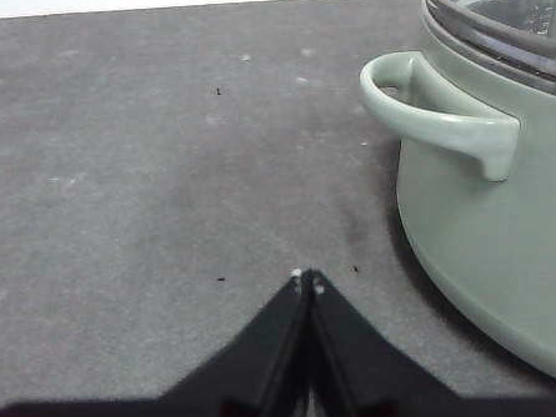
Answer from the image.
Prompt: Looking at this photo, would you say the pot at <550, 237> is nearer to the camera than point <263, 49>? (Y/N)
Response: Y

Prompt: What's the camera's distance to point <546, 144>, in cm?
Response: Depth: 18.3 centimetres.

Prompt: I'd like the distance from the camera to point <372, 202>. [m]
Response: Estimated at 0.357 metres.

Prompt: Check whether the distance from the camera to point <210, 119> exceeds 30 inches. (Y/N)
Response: N

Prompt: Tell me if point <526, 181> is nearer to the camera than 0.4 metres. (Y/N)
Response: Y

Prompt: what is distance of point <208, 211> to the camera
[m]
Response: Roughly 0.361 metres from the viewpoint.

